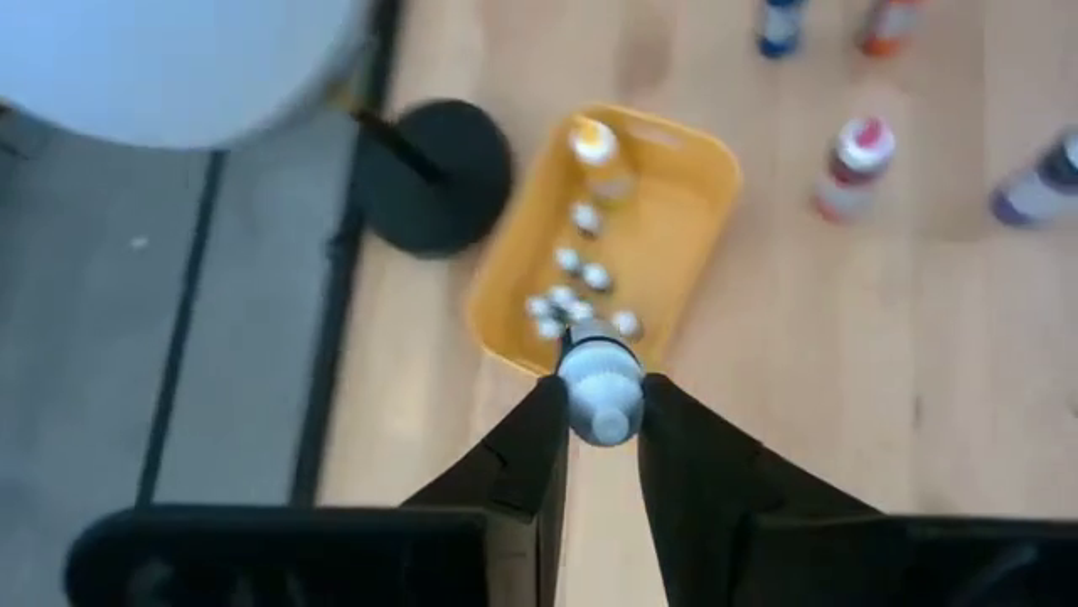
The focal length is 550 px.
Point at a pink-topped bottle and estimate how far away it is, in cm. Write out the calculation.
Position in the image: (863, 152)
Edge pixels: (830, 158), (876, 180)
Apparent span = √((876 - 830)² + (180 - 158)²) = 51 px
Real span ≈ 3.1 cm
Depth = focal length × real span / apparent span = 550 × 3.1 / 51 = 33.4 cm
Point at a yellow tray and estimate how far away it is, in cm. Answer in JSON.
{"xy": [652, 245], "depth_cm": 45.4}
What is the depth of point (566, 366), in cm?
10.7
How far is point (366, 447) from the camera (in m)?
0.49
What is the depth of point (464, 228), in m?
0.48
